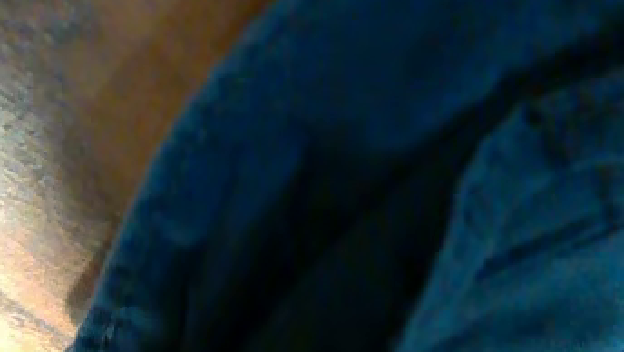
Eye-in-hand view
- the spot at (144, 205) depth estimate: 6.5 cm
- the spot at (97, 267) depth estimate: 7.3 cm
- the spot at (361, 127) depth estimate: 6.6 cm
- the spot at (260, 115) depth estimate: 6.1 cm
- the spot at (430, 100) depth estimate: 6.6 cm
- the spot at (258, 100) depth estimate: 6.0 cm
